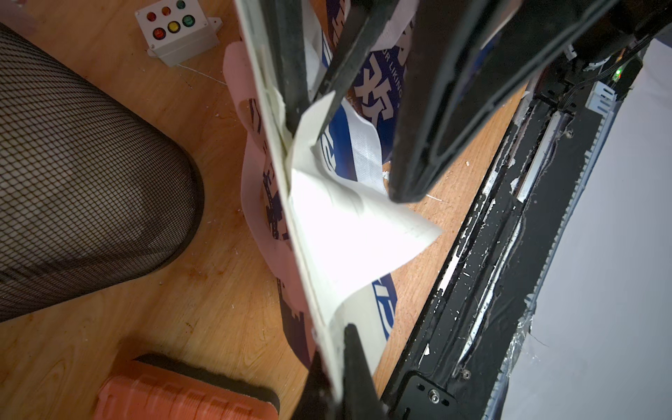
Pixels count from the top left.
[request] Farther one, the spot at (187, 364) or the spot at (300, 63)?
[reply] spot at (187, 364)
[request] How far does the button box @ (178, 33) lie from the point of view of this shot (inches)? Round it. Leave out the unit.
[reply] 12
[request] Say which is nearer to the lens: the spot at (300, 69) or the spot at (166, 105).
[reply] spot at (300, 69)
[request] What's the depth of the spot at (91, 334) in this frame (inches)? Round it. Leave out the unit.
[reply] 12
[request] Estimate the true distance between the spot at (534, 338) and the button box @ (178, 33). Give it in inches. Round it. Leave out the unit.
[reply] 24
[request] Calculate the distance from the spot at (179, 368) to the spot at (300, 63). Give it in inches. Round it. Leave out the unit.
[reply] 15
